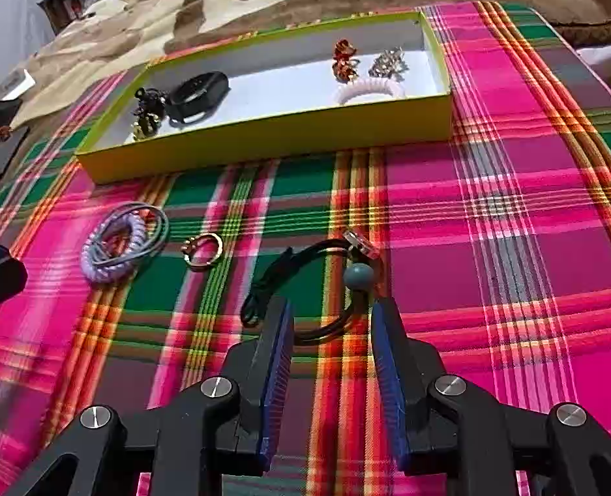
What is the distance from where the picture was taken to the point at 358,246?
0.18 metres

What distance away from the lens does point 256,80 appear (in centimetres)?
33.8

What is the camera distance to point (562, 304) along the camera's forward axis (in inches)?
5.76

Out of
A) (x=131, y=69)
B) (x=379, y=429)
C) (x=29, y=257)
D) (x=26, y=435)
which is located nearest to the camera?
(x=379, y=429)

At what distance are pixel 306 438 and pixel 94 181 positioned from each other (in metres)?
0.27

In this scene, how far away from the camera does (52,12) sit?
1.87 metres

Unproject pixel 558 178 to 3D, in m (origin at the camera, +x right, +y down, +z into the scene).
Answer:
(0.139, -0.036, 0.187)

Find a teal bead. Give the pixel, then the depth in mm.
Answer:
(359, 277), 171 mm

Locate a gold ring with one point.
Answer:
(203, 251)

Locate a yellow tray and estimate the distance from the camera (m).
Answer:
(267, 150), 0.253 m

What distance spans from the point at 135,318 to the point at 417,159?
18.2 cm

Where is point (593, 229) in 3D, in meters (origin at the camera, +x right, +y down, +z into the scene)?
(0.142, -0.006, 0.163)

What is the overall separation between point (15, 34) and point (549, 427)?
101.26 inches

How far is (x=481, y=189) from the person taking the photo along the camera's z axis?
198 millimetres

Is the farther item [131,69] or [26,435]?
[131,69]

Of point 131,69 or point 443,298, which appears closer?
point 443,298

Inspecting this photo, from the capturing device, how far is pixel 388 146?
23.8 cm

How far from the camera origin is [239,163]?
26.6cm

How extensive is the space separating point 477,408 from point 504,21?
398 mm

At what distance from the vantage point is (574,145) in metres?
0.20
